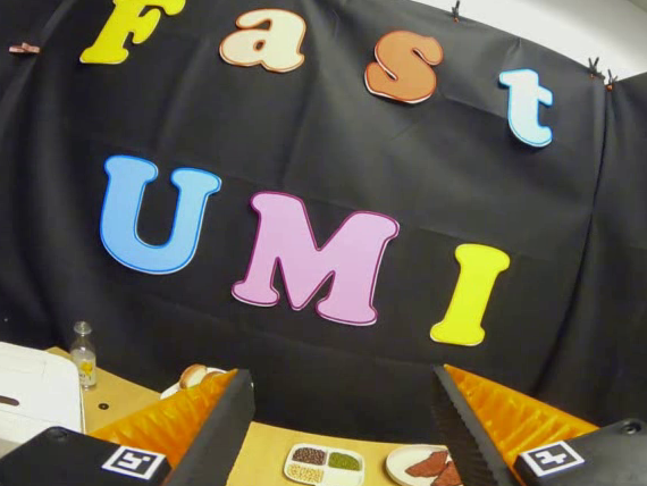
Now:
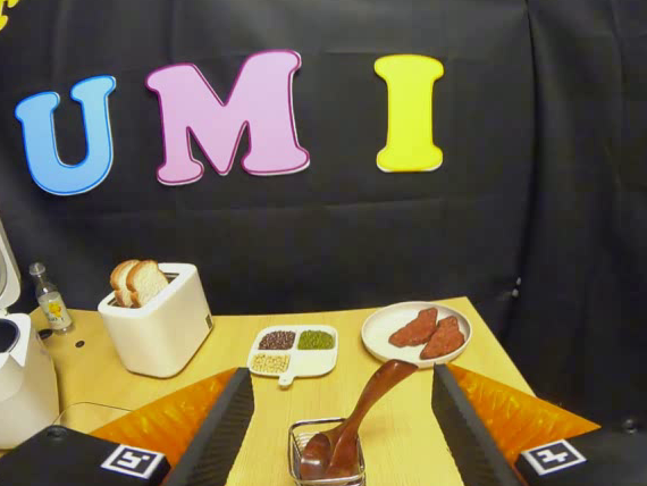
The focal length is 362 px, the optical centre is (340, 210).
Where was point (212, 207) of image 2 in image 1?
[275, 332]
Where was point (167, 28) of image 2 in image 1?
[286, 153]
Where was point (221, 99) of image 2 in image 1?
[317, 244]
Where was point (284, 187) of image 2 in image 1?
[345, 334]
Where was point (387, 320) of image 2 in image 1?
[406, 456]
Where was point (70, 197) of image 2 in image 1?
[136, 272]
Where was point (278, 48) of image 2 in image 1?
[382, 211]
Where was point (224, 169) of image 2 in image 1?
[298, 305]
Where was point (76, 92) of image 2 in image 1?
[177, 177]
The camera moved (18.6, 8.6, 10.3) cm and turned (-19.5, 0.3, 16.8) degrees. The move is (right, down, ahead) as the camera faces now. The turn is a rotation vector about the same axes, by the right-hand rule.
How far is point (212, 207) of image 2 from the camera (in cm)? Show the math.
Match in image 1: (275, 332)
Lens distortion: too large to triangulate
Depth ≈ 78.1 cm
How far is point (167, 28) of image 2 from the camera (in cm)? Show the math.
Match in image 1: (286, 153)
Lens distortion: too large to triangulate
Depth ≈ 66.3 cm
